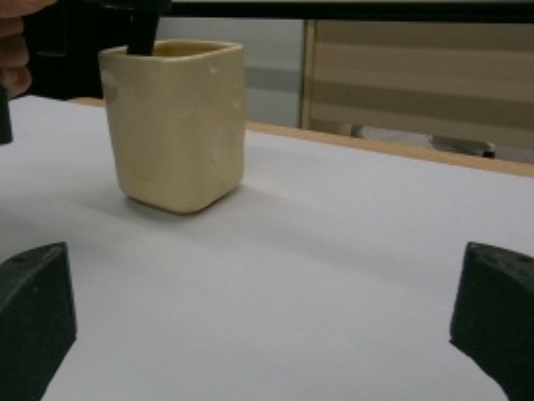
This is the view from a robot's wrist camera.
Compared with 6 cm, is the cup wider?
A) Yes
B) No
A) Yes
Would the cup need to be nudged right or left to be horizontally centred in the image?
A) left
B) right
B) right
